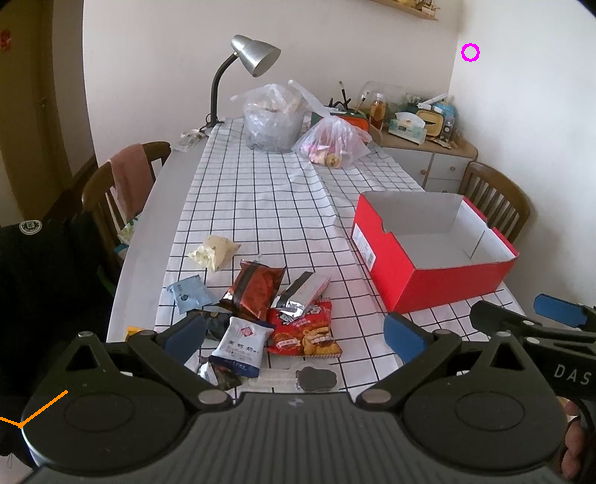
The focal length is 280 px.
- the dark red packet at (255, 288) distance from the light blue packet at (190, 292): 10 centimetres.
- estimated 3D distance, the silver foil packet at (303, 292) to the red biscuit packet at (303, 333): 7 centimetres.
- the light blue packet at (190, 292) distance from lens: 39 centimetres.
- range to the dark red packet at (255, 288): 39 centimetres.
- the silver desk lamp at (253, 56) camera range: 75 centimetres.
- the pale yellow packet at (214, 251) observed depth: 45 centimetres.
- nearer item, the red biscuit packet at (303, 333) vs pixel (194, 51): The red biscuit packet at (303, 333).
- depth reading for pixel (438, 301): 43 centimetres.
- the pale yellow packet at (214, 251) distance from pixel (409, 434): 43 centimetres.
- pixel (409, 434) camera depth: 5 centimetres.
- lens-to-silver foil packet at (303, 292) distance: 40 centimetres.
